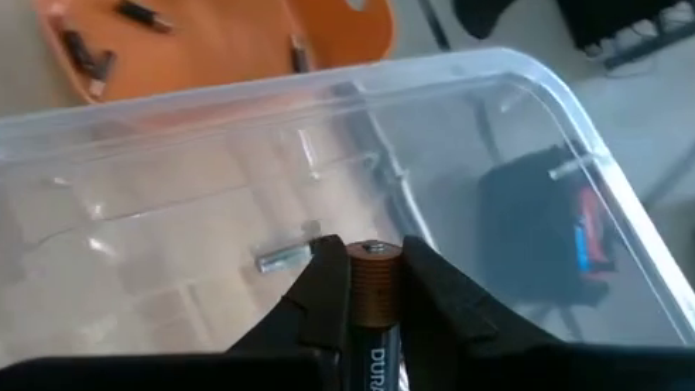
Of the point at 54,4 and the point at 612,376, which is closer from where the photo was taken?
the point at 612,376

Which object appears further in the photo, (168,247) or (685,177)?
(685,177)

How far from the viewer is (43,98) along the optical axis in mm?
367

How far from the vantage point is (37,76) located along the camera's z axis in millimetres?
369

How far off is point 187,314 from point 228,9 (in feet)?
1.021

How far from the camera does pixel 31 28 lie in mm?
373

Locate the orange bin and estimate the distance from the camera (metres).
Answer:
(222, 26), 0.467 metres

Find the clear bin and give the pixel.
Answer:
(293, 209)

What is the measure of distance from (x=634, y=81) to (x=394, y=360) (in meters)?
3.292

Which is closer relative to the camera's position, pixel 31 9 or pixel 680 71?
pixel 31 9

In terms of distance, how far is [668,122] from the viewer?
2906 millimetres

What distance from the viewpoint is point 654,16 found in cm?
233.6

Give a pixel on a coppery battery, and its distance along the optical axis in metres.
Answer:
[370,328], 0.089 metres

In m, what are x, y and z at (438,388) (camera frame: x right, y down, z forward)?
(0.013, 0.028, 0.067)

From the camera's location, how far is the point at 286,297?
0.247 ft

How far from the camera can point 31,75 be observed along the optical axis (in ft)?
1.201

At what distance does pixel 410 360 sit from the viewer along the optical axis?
0.275ft

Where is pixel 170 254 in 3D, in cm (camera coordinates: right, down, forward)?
(-15.5, 5.2, 39.4)

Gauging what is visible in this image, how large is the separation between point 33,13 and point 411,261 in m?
0.437

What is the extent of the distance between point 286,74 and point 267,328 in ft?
1.514
